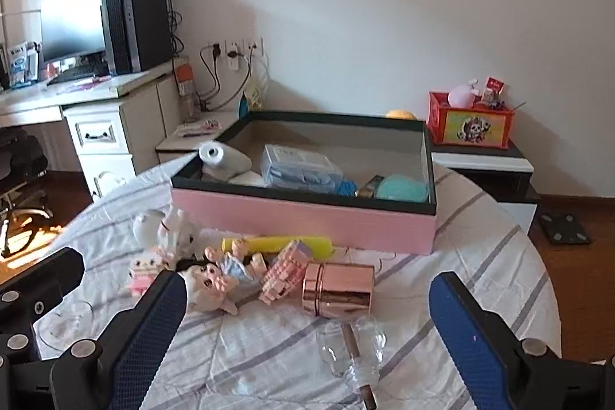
what depth is the red crate at (479, 125) at
Measure in centimetres. Round it. Write numbers in words.

One hundred twenty-seven centimetres.

the pink box at (364, 145) or the rose-gold canister at (335, 291) nearer to camera

The rose-gold canister.

Looking at the picture, what's the actual width of the rose-gold canister at (335, 291)? Measure in centimetres. Round it. Write numbers in words.

Five centimetres.

